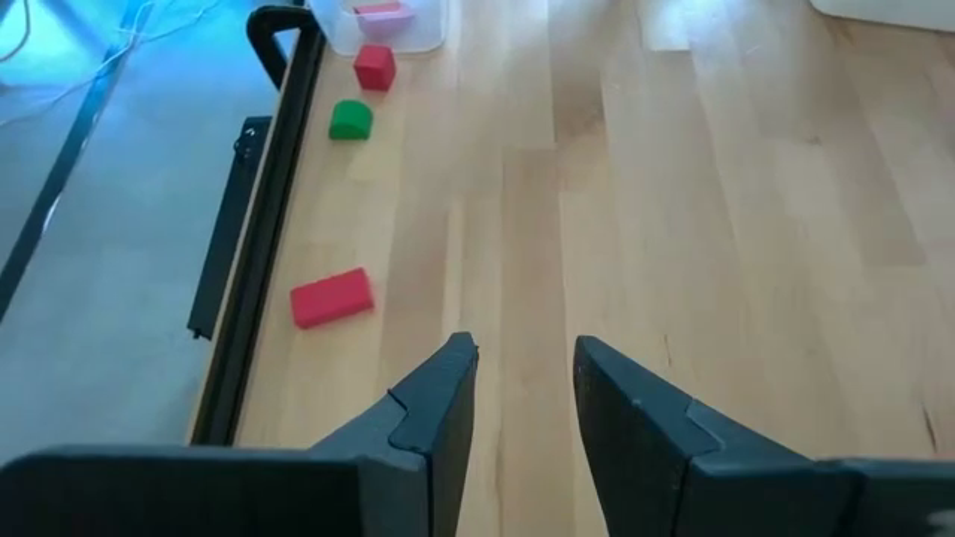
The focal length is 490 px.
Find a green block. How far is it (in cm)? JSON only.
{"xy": [349, 127], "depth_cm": 45.2}
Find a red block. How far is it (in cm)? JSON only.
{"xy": [330, 299], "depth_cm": 37.5}
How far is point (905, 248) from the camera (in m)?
0.38
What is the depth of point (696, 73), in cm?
47.5
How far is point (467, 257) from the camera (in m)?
0.40
